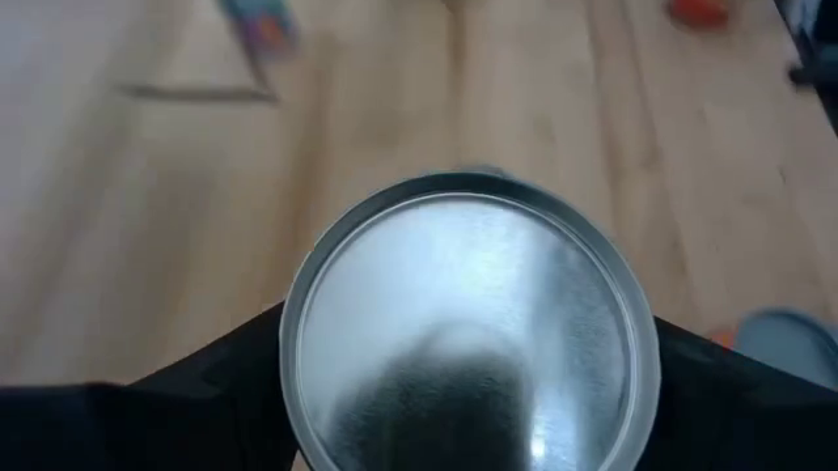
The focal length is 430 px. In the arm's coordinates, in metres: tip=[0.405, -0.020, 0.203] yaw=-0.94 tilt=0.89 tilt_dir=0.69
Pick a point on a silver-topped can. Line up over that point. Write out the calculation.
Silver-topped can: at (466, 332)
Where the gripper would land: (460, 313)
Error right in the image ≈ 0.001 m
Error up in the image ≈ -0.013 m
Image right, in the arm's axes = (cos(yaw), sin(yaw)) = (cos(-0.94), sin(-0.94)) = (0.590, -0.808)
Image up, in the arm's axes = (-sin(yaw), cos(yaw)) = (0.808, 0.590)
Move = error right * image right + error up * image up = 0.001 * (0.590, -0.808) + (-0.013) * (0.808, 0.590) = (-0.010, -0.008) m
Goal = tip + move = (0.405, -0.020) + (-0.010, -0.008) = (0.395, -0.028) m
Length of the move = sqrt((-0.010)^2 + (-0.008)^2) = 0.013 m
Lined up to begin with (within 0.02 m)? 0.013 < 0.02, so yes
